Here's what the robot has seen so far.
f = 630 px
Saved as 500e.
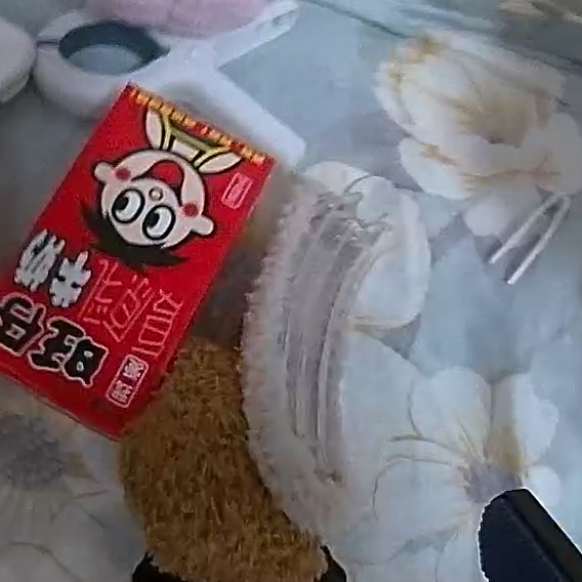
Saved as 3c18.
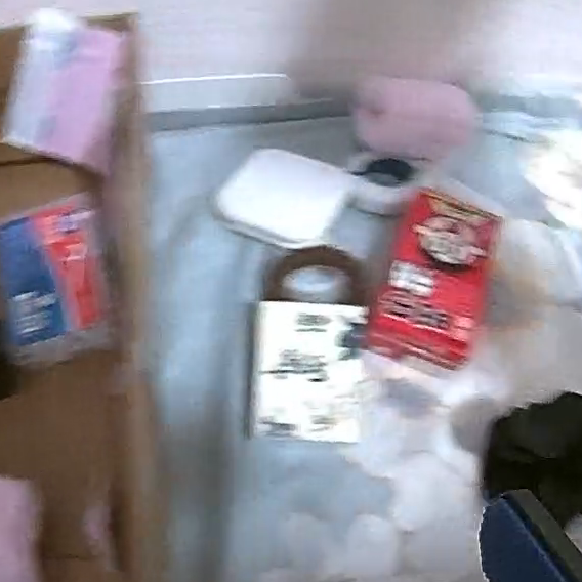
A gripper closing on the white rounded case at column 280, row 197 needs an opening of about 2.7 inches.
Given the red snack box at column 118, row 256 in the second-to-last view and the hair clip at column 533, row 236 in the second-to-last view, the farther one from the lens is the hair clip.
